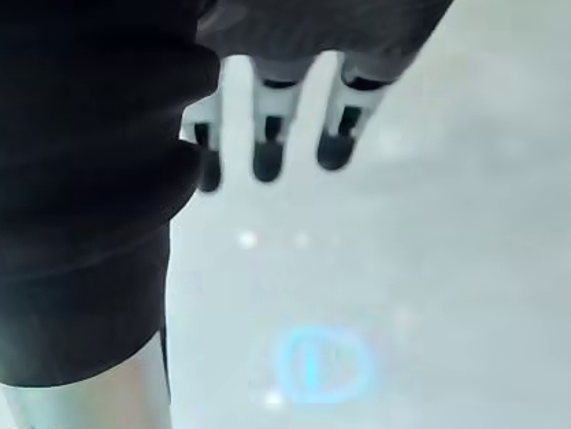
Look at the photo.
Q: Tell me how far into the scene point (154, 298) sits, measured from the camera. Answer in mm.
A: 75
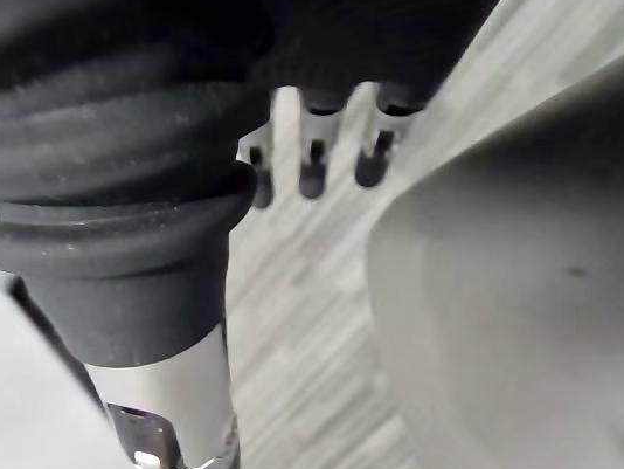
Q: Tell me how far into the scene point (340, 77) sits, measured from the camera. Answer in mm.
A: 91
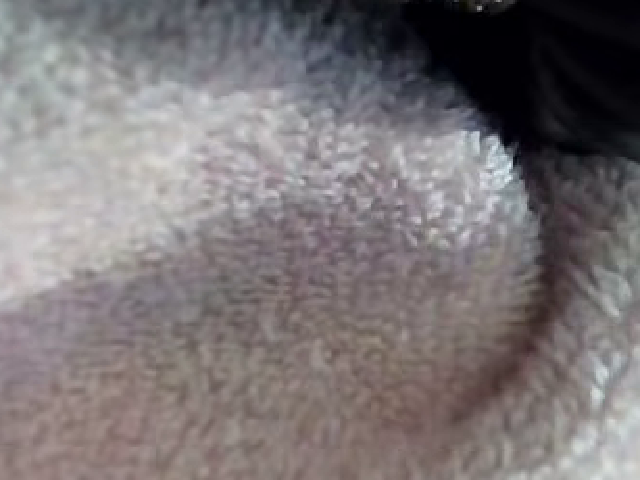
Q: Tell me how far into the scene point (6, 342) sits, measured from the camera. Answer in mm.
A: 83
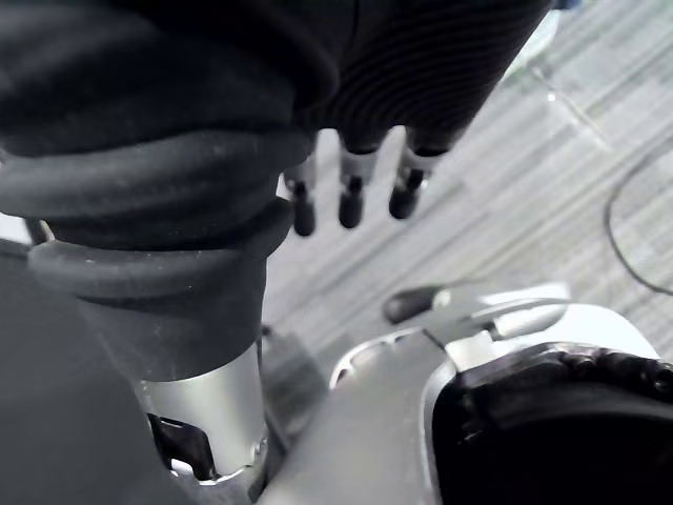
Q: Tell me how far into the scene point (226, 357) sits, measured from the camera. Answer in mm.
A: 84
